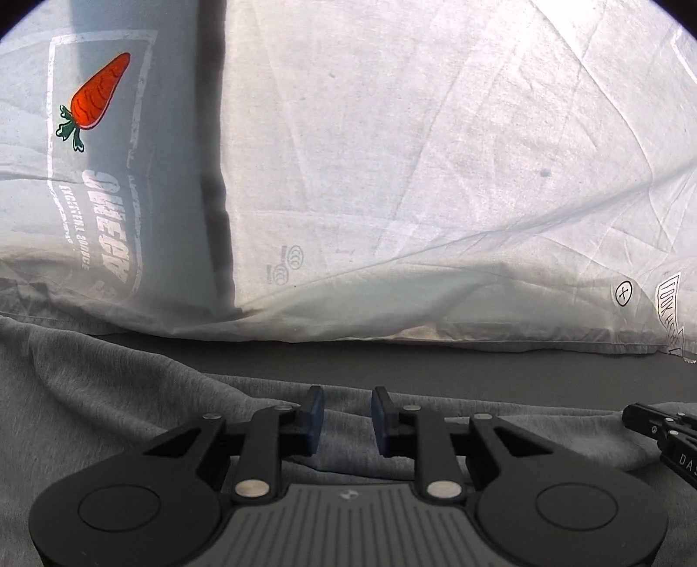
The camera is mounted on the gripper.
Give me the depth of the surface at column 129, row 139.
(a) 125 mm
(b) 82 mm
(c) 297 mm
(d) 193 mm
(a) 125 mm

Give me the depth of the surface at column 443, row 302.
(a) 321 mm
(b) 224 mm
(b) 224 mm

Give me the depth of the surface at column 205, row 298.
(a) 131 mm
(b) 84 mm
(c) 204 mm
(c) 204 mm

